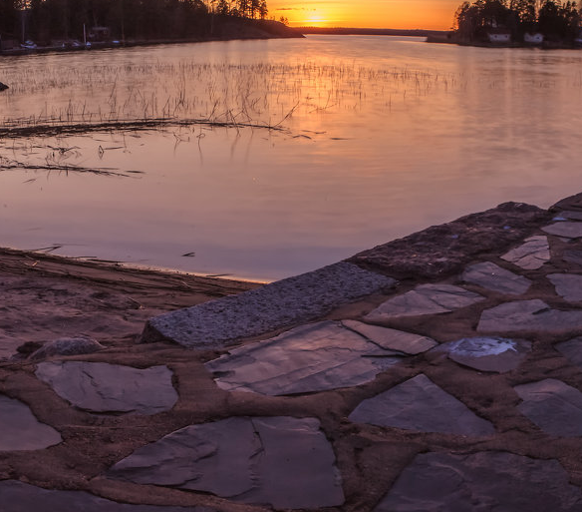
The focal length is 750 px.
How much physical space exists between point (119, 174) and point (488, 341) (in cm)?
1068

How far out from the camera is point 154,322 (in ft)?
12.3

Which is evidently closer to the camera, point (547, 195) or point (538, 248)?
point (538, 248)

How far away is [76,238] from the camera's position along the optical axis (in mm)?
9195

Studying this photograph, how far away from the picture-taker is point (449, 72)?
153ft

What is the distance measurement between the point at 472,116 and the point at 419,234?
19.9 meters

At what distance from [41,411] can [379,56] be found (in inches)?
3041

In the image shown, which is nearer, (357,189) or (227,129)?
(357,189)

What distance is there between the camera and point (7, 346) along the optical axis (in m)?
5.18

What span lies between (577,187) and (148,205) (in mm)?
7706

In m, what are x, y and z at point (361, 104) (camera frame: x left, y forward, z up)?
(-2.50, 26.55, 5.41)

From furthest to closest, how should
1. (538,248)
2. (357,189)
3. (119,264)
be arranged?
(357,189)
(119,264)
(538,248)

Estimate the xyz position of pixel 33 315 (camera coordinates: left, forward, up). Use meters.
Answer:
(1.97, 5.98, -0.45)

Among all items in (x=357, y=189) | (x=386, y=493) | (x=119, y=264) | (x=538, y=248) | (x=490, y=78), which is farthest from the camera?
(x=490, y=78)

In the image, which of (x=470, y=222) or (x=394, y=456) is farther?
(x=470, y=222)

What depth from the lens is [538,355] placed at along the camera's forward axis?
3192mm

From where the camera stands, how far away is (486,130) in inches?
813

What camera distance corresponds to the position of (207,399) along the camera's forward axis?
115 inches

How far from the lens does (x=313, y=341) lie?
350cm

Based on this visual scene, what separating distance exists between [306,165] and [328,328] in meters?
11.0

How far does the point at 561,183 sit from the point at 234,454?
12550mm

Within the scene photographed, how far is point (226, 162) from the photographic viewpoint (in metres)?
14.7

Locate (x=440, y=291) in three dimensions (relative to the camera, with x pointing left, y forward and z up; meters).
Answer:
(-0.82, 4.10, -0.20)
